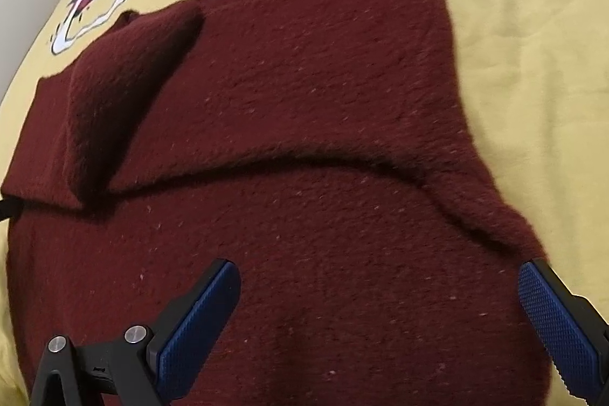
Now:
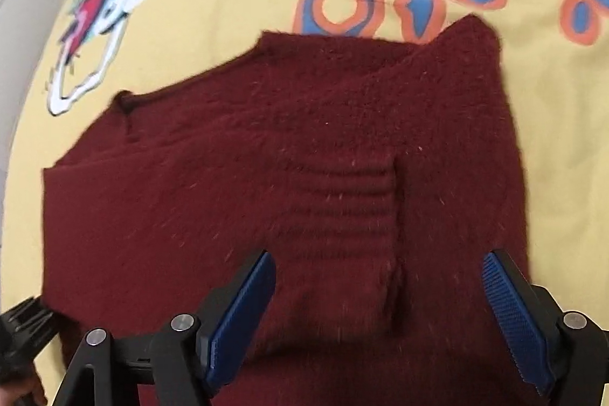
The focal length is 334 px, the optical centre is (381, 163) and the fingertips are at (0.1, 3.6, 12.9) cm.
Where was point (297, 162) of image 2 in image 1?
[266, 29]
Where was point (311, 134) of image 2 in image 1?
[281, 11]
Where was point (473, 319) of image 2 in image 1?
[404, 119]
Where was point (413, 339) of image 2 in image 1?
[355, 151]
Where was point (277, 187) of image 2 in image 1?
[246, 46]
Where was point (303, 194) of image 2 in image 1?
[268, 48]
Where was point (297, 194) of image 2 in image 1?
[262, 49]
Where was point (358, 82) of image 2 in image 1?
out of view
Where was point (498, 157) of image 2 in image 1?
[429, 18]
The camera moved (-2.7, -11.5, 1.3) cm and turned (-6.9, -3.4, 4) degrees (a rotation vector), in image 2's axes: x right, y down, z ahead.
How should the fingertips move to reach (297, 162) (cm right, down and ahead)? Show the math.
In image 1: (266, 29)
Lens distortion: too large to triangulate
Depth by eye: about 19.5 cm
Right of the camera = (x - centre x) * depth / focal length = (297 - 381) * 19.5 / 334 = -4.9 cm
Down from the camera = (y - centre y) * depth / focal length = (162 - 163) * 19.5 / 334 = -0.1 cm
From the fingertips = (right, down, depth) - fingertips = (-4.9, -0.1, 19.5) - (0.1, 3.6, 12.9) = (-5.0, -3.7, 6.6) cm
Between the fingers? no
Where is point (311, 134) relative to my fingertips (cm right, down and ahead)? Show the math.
In image 1: (281, 11)
Lens distortion: too large to triangulate
Depth by eye: about 19.7 cm
Right of the camera = (x - centre x) * depth / focal length = (311 - 381) * 19.7 / 334 = -4.1 cm
Down from the camera = (y - centre y) * depth / focal length = (134 - 163) * 19.7 / 334 = -1.7 cm
From the fingertips = (right, down, depth) - fingertips = (-4.1, -1.7, 19.7) - (0.1, 3.6, 12.9) = (-4.2, -5.3, 6.8) cm
Between the fingers? no
